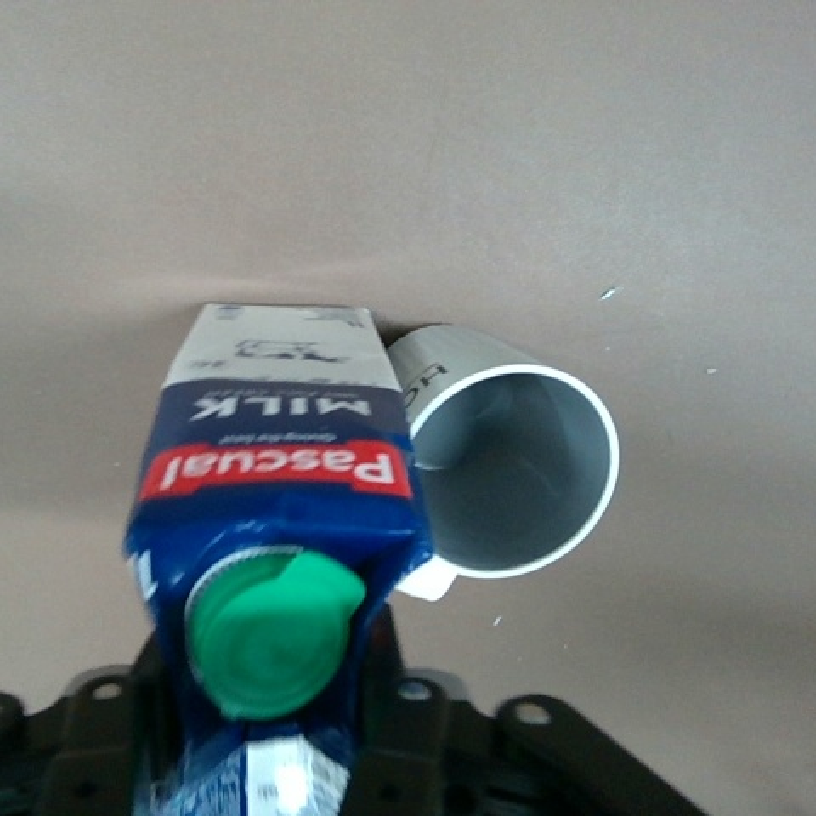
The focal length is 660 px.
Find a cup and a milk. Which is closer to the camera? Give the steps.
Cup: at (515, 468), depth ≈ 29.4 cm
Milk: at (276, 485), depth ≈ 12.1 cm
Comparison: 12.1 < 29.4
Closer to the camera: milk
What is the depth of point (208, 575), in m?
0.113
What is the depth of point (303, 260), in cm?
29.7
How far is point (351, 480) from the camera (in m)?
0.125
